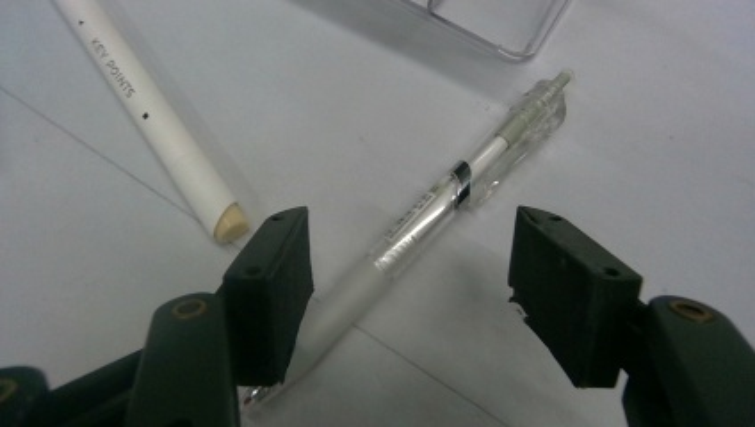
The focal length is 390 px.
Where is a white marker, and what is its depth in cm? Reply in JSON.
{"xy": [200, 184], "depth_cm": 11.8}
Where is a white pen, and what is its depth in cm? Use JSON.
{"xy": [536, 116], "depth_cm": 13.3}
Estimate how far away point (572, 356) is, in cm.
7.4
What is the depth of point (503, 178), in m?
0.132
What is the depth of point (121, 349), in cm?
11.6
